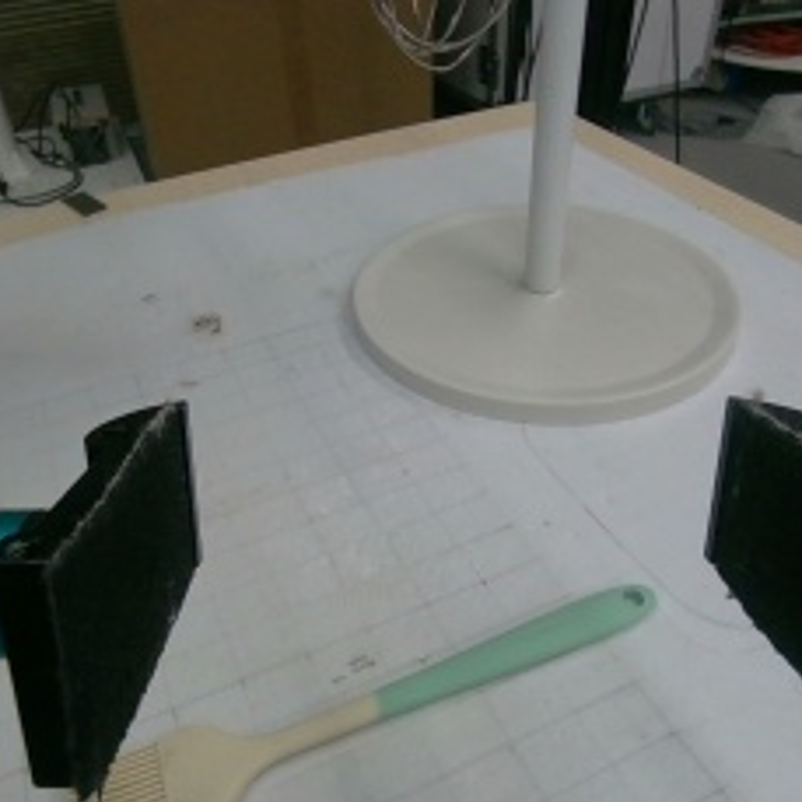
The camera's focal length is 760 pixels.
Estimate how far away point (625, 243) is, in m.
0.454
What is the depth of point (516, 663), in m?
0.252
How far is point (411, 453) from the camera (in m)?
0.342
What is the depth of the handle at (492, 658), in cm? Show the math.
Physical size ≈ 10.3 cm
Edges: (380, 703), (650, 595)
Size in the image = √((650 - 380)² + (703 - 595)²) = 291 px
Depth = focal length × physical size / size in the image = 760 × 10.3 / 291 = 26.9 cm
